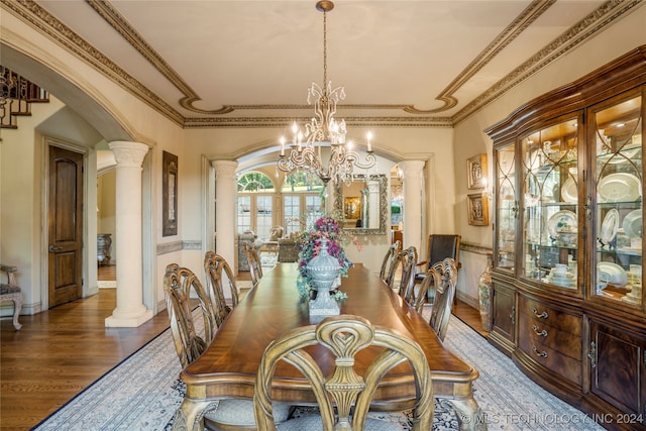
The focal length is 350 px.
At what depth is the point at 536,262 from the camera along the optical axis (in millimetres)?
2820

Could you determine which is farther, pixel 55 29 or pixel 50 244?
pixel 50 244

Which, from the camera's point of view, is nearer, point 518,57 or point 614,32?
point 614,32

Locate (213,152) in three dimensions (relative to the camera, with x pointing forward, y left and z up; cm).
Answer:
(557, 175, 100)

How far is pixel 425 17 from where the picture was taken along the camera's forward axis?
8.91ft

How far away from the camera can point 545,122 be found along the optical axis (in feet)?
8.63

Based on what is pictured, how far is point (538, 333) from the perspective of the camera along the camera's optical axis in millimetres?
2668

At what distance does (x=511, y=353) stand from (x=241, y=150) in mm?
4456

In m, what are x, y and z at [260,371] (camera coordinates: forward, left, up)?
(0.94, 0.17, -0.42)

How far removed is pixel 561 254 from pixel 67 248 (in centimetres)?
630

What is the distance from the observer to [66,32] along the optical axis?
2.89 meters

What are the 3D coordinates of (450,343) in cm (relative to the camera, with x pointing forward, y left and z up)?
(347, -127, -128)

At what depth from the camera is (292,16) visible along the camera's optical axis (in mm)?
2707

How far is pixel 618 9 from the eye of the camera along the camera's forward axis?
8.21 ft

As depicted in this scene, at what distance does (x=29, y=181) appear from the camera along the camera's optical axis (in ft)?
15.2

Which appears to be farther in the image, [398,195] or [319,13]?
[398,195]

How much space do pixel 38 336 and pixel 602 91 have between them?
5.43 m

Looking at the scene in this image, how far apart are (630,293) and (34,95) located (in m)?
6.49

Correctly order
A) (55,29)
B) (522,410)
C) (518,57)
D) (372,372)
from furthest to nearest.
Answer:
(518,57) > (55,29) > (522,410) > (372,372)

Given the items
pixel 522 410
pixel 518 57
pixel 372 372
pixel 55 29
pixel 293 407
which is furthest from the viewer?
pixel 518 57

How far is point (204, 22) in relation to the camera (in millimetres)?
2795

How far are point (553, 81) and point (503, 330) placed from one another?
2.40m

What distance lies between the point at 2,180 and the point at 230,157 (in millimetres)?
2944
